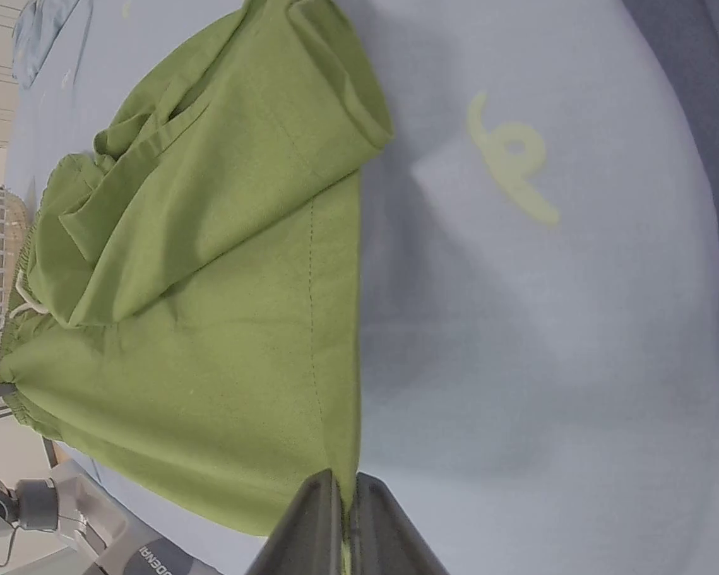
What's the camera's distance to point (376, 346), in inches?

5.0 inches.

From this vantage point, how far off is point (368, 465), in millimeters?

131 millimeters.

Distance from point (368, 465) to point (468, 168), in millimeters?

126 millimeters.

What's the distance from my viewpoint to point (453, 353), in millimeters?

114 millimeters.

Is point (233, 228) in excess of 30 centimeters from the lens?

No.

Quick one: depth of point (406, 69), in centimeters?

11.9 centimeters.

